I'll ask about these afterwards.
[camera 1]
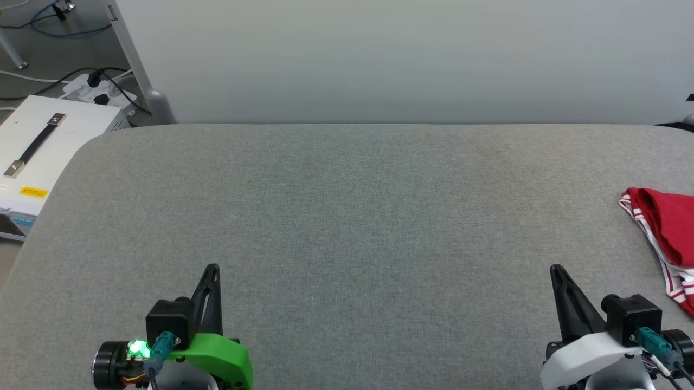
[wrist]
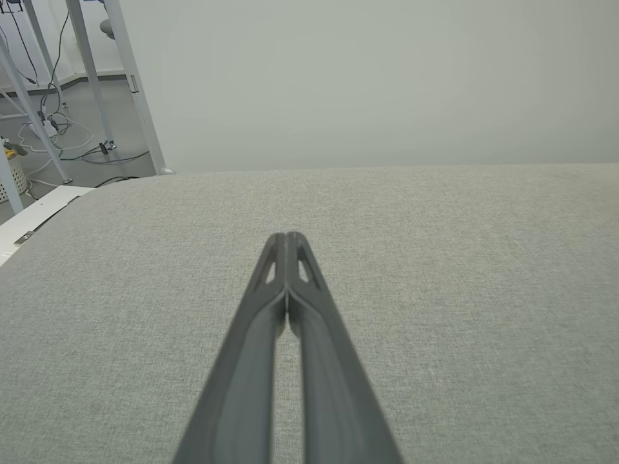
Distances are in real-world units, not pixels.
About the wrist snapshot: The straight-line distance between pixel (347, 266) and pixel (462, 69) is 50.6 cm.
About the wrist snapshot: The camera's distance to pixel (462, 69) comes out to 59.0 cm.
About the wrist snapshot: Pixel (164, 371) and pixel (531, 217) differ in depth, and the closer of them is pixel (164, 371).
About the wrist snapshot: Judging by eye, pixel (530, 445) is 19.3 cm from the camera.
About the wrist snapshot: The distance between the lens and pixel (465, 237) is 32.6 cm.
